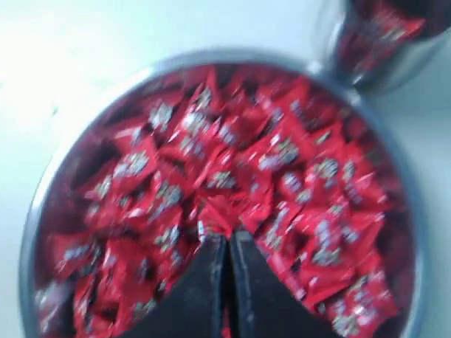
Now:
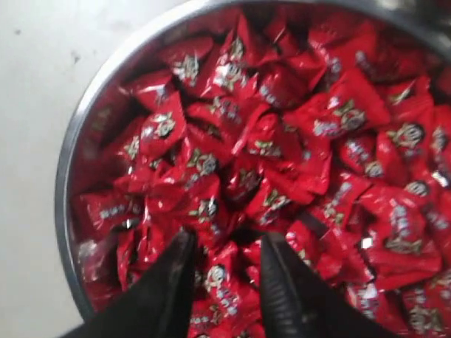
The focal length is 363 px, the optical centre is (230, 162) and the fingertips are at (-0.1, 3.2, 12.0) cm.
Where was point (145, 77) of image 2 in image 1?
[123, 123]
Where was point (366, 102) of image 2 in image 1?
[299, 140]
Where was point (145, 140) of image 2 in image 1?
[118, 177]
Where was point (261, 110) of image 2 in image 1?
[220, 149]
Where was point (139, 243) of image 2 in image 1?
[99, 283]
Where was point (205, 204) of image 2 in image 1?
[168, 232]
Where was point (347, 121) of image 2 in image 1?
[284, 155]
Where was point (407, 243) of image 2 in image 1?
[328, 252]
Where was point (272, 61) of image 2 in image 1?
[230, 109]
